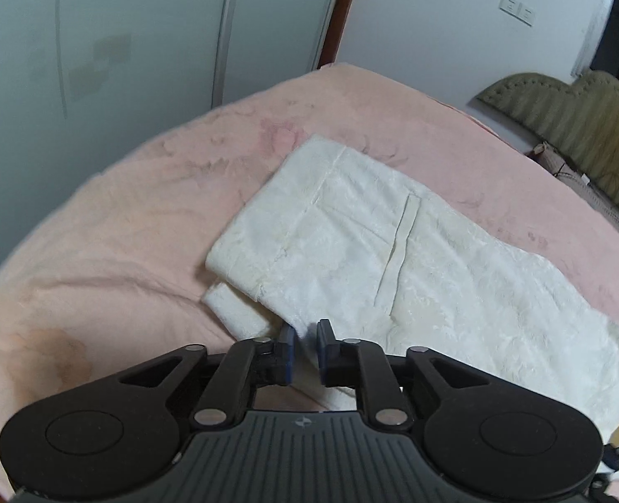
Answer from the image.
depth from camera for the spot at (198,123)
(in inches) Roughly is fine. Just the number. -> 11
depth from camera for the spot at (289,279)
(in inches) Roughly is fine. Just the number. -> 7
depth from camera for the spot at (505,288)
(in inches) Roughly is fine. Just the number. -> 9
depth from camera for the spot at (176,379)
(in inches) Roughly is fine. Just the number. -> 3
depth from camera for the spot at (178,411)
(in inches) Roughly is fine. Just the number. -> 3
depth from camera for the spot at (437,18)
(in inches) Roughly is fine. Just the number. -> 38
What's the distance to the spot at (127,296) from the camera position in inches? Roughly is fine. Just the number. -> 6
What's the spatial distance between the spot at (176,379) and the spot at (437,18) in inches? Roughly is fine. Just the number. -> 60
